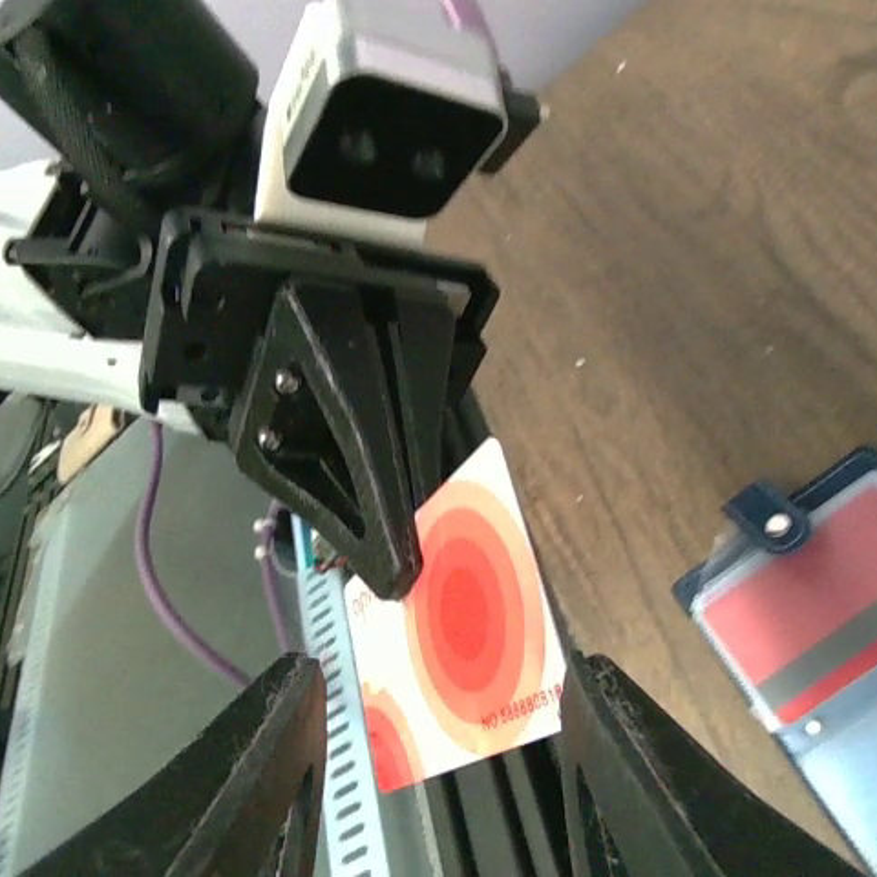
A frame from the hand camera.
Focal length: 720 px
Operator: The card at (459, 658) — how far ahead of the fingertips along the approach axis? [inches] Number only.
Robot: 1.6
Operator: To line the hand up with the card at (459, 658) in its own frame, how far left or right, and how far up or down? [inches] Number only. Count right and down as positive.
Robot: (0.1, 1.2)
